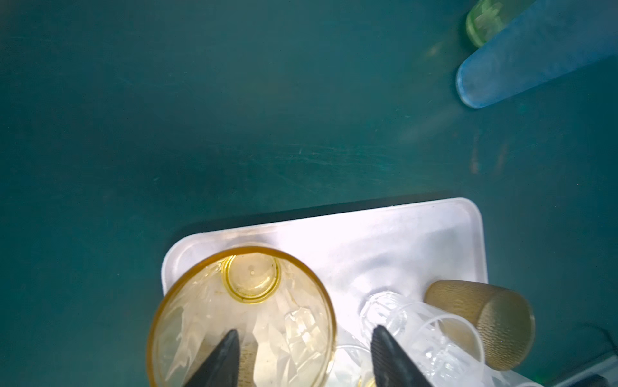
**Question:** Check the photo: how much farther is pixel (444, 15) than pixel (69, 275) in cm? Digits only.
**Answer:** 9.4

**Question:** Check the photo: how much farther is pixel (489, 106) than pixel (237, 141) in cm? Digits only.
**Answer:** 7.7

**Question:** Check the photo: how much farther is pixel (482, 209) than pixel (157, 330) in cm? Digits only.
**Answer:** 21.5

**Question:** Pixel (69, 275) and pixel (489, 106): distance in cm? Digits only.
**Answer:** 52.4

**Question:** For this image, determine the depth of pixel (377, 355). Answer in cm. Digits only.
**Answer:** 8.4

